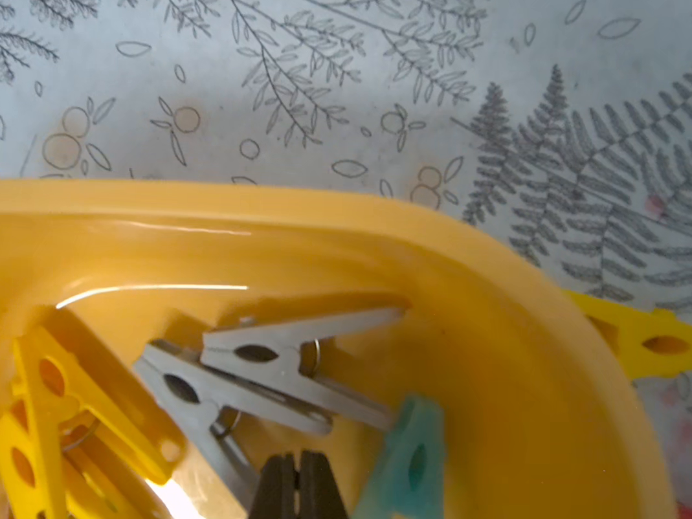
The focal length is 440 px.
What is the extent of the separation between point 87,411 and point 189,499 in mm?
38

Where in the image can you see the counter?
(286, 11)

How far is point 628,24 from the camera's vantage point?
5.58 inches

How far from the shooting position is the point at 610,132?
0.140m

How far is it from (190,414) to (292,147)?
0.259 ft

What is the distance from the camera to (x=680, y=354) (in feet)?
0.417

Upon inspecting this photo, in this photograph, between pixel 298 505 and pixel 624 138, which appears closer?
pixel 298 505

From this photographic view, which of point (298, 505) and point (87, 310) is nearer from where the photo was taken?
point (298, 505)

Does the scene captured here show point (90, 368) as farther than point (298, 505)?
Yes

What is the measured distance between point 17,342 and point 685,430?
18.9 centimetres

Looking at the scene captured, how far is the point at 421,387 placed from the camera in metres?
0.130

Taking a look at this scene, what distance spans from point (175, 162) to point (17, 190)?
70 mm

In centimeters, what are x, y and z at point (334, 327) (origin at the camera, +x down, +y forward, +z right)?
(1.7, 12.2, -0.4)

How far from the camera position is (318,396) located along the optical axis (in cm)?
12.1

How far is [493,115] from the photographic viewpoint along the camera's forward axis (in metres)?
0.139

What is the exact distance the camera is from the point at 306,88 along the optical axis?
13.6 centimetres

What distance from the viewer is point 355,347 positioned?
0.128m

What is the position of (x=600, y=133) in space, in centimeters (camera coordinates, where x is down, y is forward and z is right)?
(-3.6, 14.0, 7.6)

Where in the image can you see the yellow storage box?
(151, 205)
